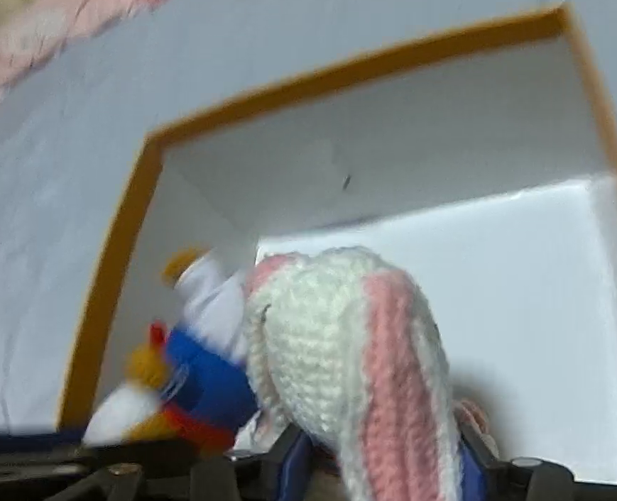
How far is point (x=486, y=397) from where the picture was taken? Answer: 229 mm
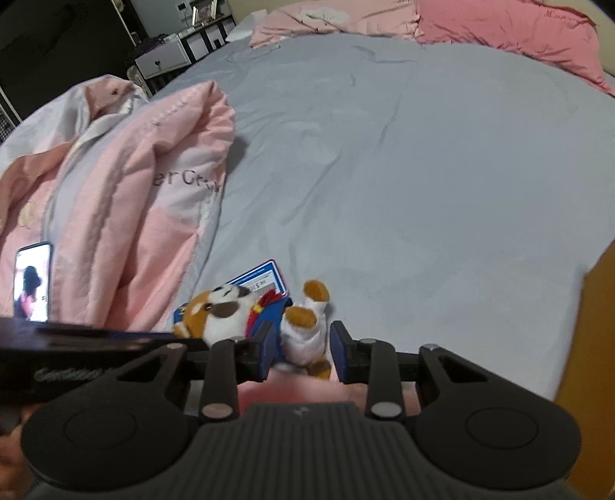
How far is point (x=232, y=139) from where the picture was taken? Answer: 361 mm
